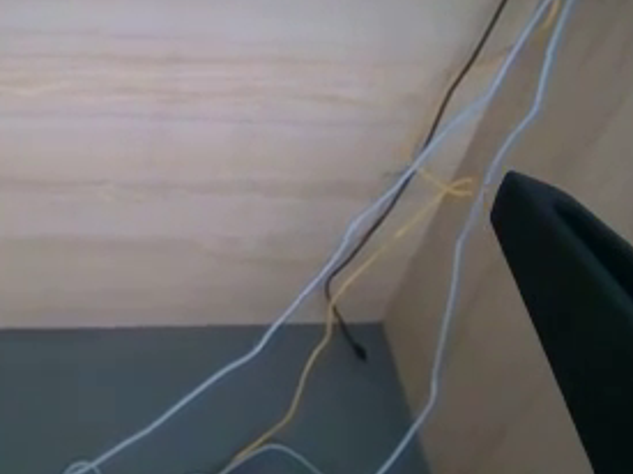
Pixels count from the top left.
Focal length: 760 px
Is the point at <97, 171> farther from the camera than the point at <70, 341>? -> no
Is the point at <164, 406> farther from the camera than the point at <539, 35>? -> yes
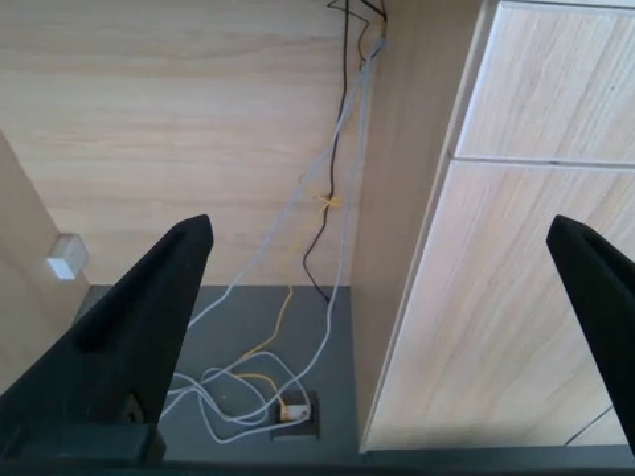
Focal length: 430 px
Is the point at <410, 72> farther from the camera than the point at <7, 287>? -> no
Is the point at <467, 66> farther from the camera than the point at <533, 286>? -> no
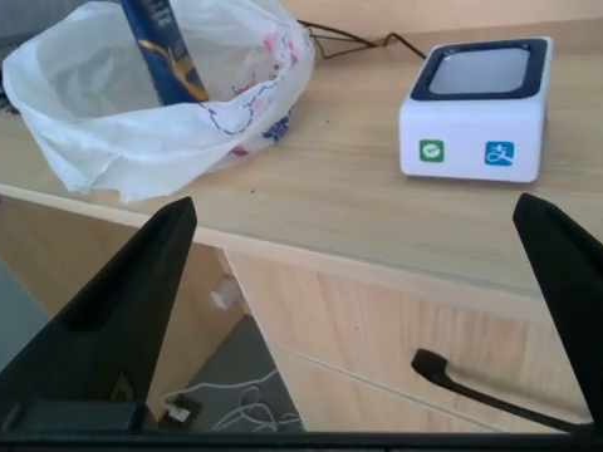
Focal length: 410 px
Is the point at <147, 103> farther from the camera than the point at <265, 147>? -> yes
Is the point at <495, 232> farther from the camera than the point at <560, 308>? -> yes
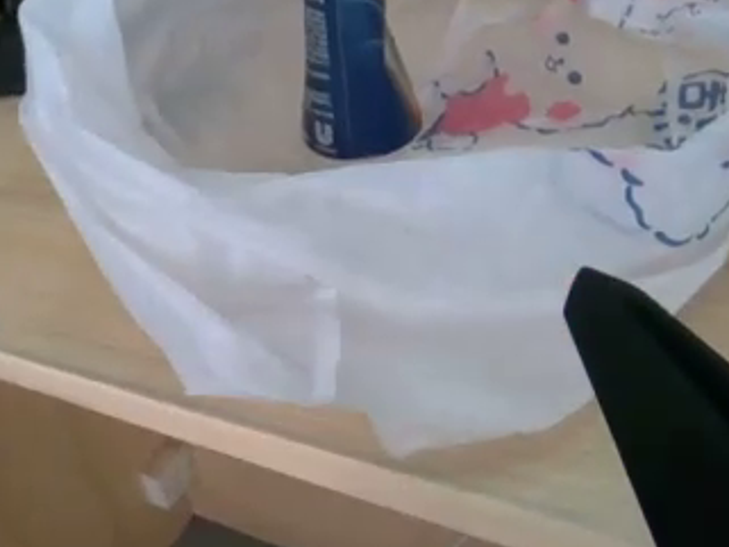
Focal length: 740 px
Is the white plastic shopping bag at <416, 307> farther from the camera than the tall dark blue pouch at <350, 32>? -> no
Is the point at <475, 221> farther from the camera than the point at <39, 273>? -> no
